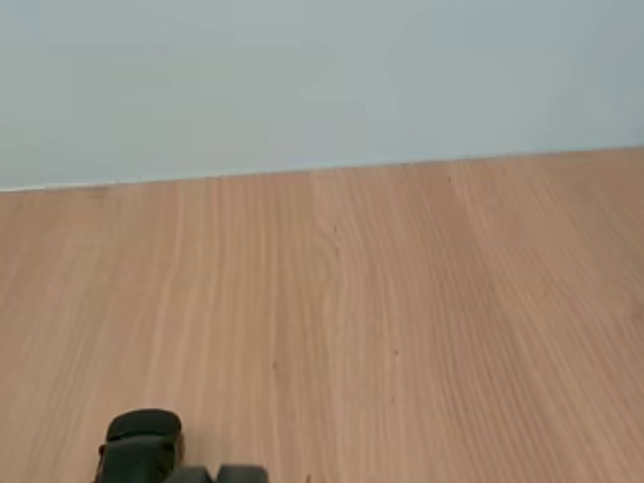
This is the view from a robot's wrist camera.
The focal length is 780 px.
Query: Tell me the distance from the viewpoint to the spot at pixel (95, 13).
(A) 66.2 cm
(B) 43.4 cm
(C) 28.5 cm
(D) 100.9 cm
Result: (B) 43.4 cm
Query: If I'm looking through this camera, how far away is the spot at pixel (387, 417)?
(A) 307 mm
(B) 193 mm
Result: (A) 307 mm
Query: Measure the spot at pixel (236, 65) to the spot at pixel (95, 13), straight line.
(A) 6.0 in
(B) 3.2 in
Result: (B) 3.2 in
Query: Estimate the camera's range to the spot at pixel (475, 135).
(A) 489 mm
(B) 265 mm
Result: (A) 489 mm
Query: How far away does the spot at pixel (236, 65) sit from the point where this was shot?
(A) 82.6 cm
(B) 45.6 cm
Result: (B) 45.6 cm
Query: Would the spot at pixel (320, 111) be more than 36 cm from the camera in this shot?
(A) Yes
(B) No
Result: (A) Yes
